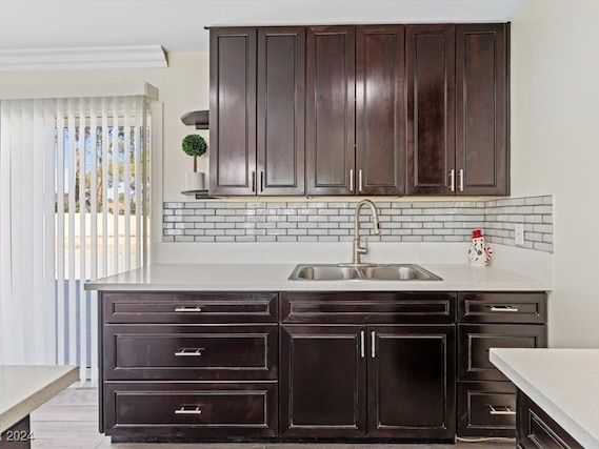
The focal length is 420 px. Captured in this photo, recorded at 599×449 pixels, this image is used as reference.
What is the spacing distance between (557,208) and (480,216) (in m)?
0.80

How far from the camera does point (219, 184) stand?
8.03 ft

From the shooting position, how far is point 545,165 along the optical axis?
197cm

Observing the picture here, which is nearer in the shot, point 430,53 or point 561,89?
point 561,89

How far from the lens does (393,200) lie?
2665mm

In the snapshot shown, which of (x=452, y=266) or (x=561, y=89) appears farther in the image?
(x=452, y=266)

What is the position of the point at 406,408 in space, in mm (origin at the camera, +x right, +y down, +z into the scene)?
(522, 894, 2019)

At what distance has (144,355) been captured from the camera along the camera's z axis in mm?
2070

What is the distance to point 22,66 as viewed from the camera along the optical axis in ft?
9.32

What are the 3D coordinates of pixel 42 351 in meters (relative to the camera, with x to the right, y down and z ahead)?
(-1.72, 0.85, 2.86)

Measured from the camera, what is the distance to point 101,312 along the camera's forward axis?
2080 millimetres

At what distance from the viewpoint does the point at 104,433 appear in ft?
6.95

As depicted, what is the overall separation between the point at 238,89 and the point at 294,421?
5.94ft

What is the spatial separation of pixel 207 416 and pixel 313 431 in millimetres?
521

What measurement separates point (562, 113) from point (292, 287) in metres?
1.46

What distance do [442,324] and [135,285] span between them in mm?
1498

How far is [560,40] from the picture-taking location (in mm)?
1843

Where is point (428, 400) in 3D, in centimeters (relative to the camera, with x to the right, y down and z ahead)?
(63, 85, 201)

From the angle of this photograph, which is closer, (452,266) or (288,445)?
(288,445)

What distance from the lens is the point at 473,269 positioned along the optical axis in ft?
7.93

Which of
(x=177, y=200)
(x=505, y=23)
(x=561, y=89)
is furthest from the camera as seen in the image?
(x=177, y=200)

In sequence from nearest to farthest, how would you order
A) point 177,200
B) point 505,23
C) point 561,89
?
point 561,89 → point 505,23 → point 177,200

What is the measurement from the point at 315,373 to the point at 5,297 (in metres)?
2.24
